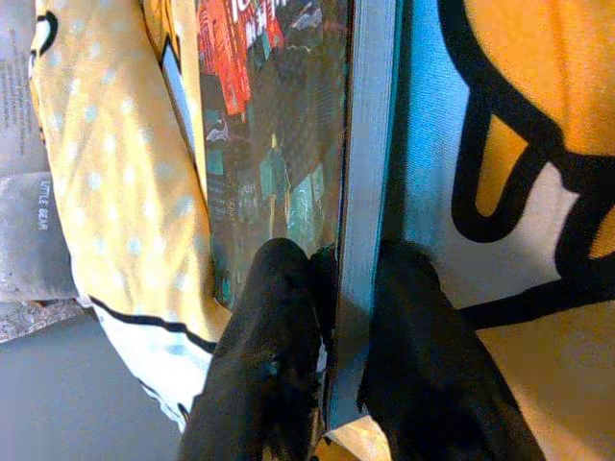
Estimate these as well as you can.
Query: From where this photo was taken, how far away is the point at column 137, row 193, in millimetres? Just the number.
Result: 240
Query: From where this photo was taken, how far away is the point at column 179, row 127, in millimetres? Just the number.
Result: 254
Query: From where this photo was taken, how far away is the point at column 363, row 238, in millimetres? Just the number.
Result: 79
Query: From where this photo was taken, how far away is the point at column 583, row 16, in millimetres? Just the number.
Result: 66
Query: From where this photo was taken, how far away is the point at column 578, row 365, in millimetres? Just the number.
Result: 81
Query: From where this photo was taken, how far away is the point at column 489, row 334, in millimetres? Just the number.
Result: 91
